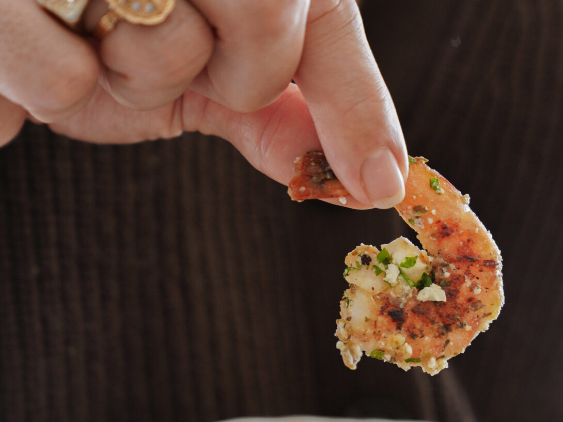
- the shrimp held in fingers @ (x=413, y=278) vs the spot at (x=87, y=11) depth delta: 4.3 centimetres
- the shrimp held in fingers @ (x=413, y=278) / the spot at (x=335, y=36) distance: 5.9 centimetres
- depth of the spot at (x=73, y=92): 20.9 centimetres
